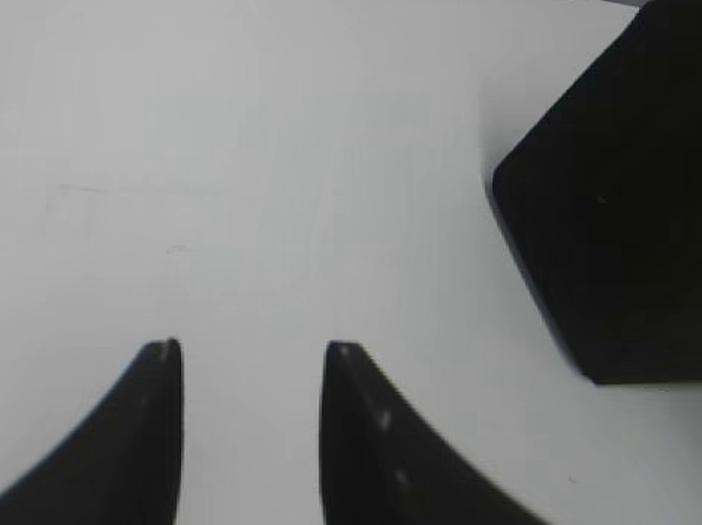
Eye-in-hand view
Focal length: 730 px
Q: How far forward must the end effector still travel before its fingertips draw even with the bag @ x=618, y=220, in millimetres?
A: 234 millimeters
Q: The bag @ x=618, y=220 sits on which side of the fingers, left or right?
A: right
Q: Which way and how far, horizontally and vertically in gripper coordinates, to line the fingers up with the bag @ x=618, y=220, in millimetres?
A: right 180 millimeters / down 64 millimeters
